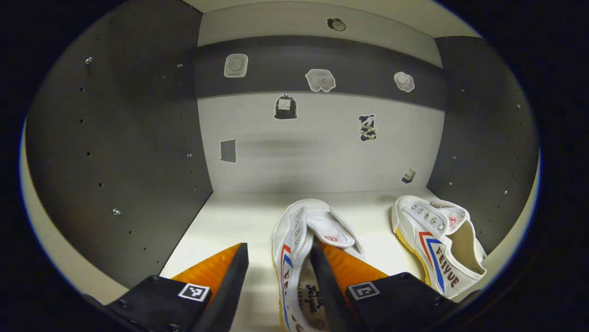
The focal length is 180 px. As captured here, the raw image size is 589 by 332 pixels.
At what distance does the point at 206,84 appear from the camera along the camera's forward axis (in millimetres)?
221

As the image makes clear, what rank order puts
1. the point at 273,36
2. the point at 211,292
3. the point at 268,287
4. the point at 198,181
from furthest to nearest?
the point at 198,181
the point at 273,36
the point at 268,287
the point at 211,292

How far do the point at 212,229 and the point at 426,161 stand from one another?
1.456ft

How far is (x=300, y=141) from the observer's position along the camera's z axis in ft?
0.926

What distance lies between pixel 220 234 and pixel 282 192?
15.4cm

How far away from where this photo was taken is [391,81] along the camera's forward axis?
0.226 m

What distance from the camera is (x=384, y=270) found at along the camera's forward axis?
15.2cm

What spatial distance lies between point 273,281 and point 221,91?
0.982 ft

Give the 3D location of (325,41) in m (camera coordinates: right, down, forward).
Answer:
(0.052, -0.210, 0.194)

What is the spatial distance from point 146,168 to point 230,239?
0.148 m

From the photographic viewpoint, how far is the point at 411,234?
17.1cm

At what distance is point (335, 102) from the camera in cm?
24.8

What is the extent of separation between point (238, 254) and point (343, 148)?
24.4 cm

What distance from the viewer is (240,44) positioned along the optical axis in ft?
0.626

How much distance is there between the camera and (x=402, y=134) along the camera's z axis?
10.89 inches

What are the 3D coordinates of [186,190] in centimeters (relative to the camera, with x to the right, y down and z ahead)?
(-16.0, 4.1, 21.9)

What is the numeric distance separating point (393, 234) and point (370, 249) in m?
0.052

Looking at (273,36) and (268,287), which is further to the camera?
(273,36)

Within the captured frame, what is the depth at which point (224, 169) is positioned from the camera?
0.304 meters

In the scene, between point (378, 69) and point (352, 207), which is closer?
point (378, 69)

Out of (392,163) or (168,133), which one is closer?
(168,133)

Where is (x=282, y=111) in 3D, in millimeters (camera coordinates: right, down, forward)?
(-17, -94, 254)

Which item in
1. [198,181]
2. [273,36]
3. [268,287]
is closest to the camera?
[268,287]
